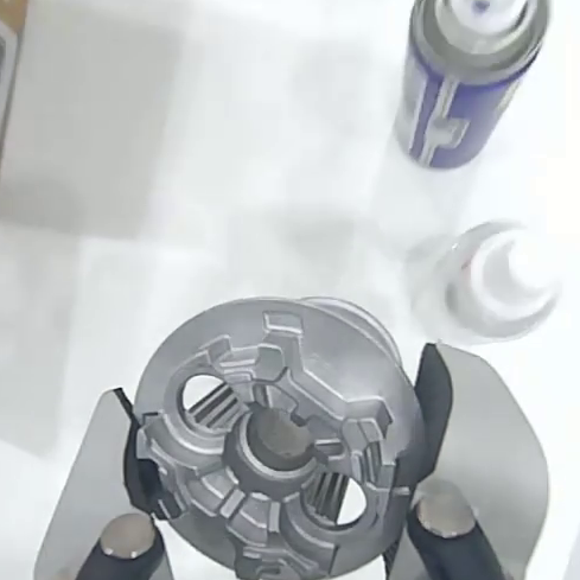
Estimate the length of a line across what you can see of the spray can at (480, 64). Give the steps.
True size ~ 4.0 cm
Edge pixels: (406, 39), (521, 78)
Size in the image = sqrt((521 - 406)**2 + (78 - 39)**2) = 121 px
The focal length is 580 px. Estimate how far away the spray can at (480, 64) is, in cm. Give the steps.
Distance = focal length * true size / size in the image = 580 * 4.0 / 121 = 19.2 cm
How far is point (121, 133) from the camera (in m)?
0.30
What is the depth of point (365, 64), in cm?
27.8
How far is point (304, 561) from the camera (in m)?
0.11
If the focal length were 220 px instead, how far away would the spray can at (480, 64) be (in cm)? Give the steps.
Distance = focal length * true size / size in the image = 220 * 4.0 / 121 = 7.3 cm
